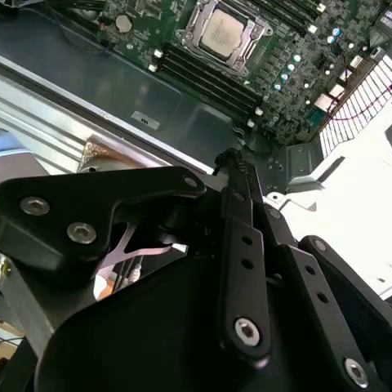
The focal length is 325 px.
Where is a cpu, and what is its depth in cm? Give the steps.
Location: (223, 34)
Opposite edges: (211, 51), (233, 17)
Apparent size = sqrt((233 - 211)**2 + (51 - 17)**2) = 40 px
Real size ~ 4.8 cm
Distance from the camera = focal length * real size / apparent size = 325 * 4.8 / 40 = 39.0 cm
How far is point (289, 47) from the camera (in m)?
0.402
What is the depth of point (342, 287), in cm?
10.5
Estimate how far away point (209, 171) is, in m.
0.414
